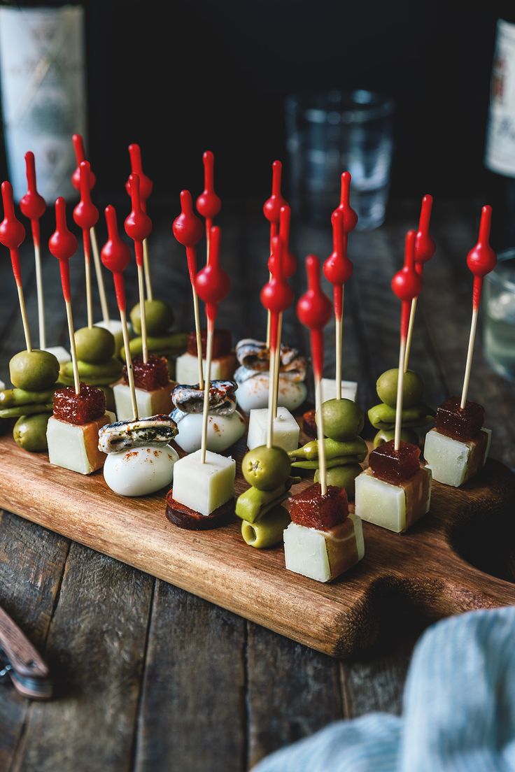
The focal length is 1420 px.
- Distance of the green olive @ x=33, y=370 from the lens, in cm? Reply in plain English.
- That's 60.0 cm.
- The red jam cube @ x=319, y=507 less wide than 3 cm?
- Yes
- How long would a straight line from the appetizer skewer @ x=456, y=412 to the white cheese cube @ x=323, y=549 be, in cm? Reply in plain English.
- Somewhere around 9.4 cm.
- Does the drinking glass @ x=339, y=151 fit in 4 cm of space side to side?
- No
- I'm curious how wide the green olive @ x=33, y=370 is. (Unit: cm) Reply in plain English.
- It measures about 2.1 cm.
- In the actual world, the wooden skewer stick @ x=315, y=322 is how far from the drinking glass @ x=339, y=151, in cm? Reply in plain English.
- Around 51.7 cm.
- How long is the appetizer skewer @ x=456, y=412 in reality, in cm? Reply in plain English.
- 11.5 cm.
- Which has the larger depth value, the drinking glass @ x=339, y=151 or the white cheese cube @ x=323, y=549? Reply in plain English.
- The farther one is the drinking glass.
